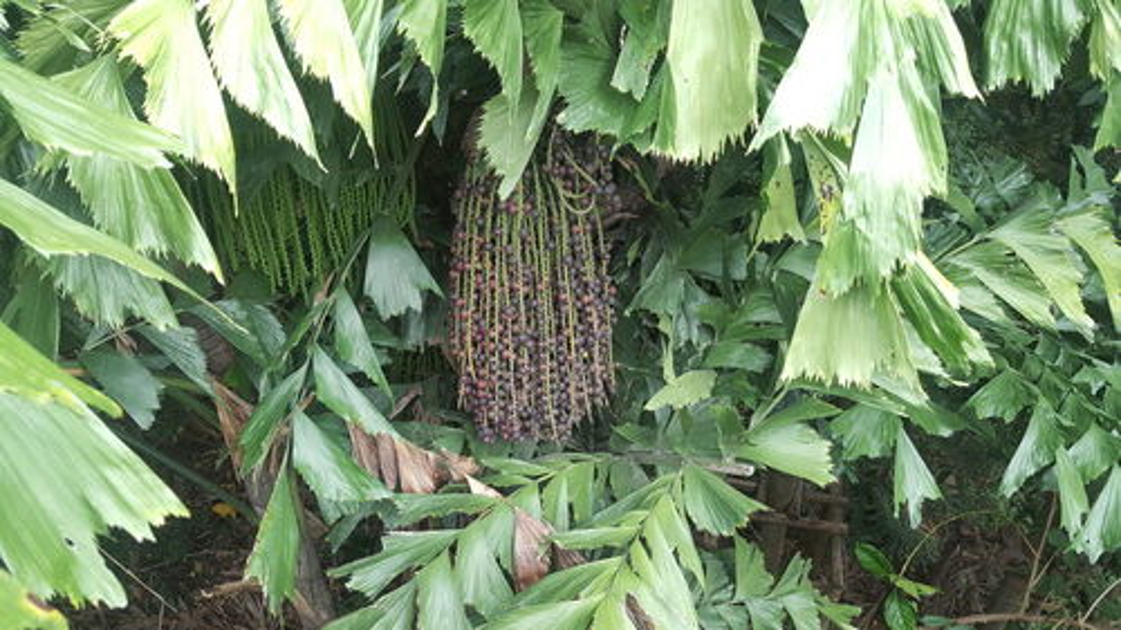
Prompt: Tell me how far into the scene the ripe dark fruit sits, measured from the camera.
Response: about 3.2 meters

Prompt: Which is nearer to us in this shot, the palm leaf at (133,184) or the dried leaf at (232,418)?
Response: the palm leaf

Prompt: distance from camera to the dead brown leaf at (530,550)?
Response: about 3.1 meters

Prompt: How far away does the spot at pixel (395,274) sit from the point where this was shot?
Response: about 3.3 meters

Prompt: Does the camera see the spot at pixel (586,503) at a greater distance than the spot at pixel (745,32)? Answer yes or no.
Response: yes

